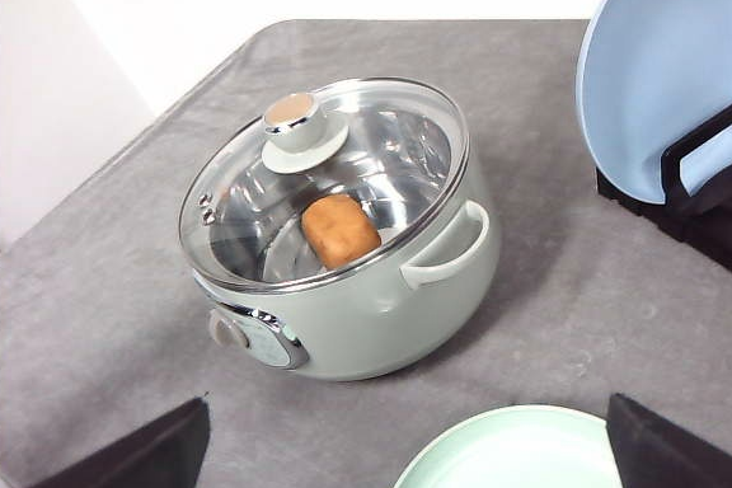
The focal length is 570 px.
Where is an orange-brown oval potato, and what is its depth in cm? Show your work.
Pixel: (339, 233)
Edges: (312, 247), (363, 212)
Size in the image = √((363 − 312)² + (247 − 212)²) = 62 px
Actual size ≈ 5.2 cm
Depth = focal length × actual size / size in the image = 570 × 5.2 / 62 = 47.8 cm
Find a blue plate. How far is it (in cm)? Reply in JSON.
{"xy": [679, 43], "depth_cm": 45.7}
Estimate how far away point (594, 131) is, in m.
0.44
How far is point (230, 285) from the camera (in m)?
0.41
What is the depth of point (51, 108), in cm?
137.4
